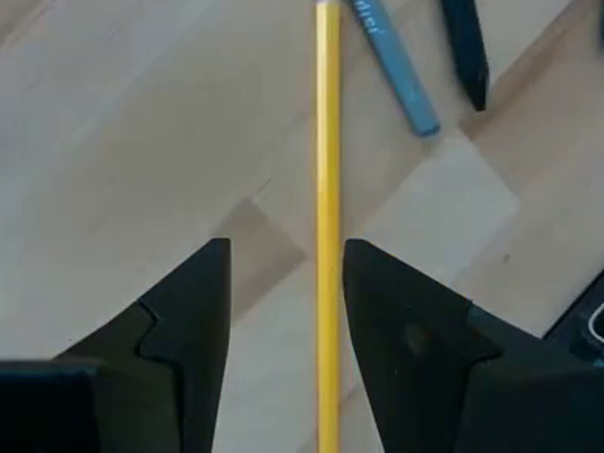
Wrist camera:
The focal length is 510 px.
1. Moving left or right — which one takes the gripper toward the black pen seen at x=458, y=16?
right
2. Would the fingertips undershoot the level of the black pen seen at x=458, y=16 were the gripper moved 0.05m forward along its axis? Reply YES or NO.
YES
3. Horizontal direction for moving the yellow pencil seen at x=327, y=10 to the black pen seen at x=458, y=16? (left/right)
right
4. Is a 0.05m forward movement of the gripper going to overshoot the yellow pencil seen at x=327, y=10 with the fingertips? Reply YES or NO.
NO
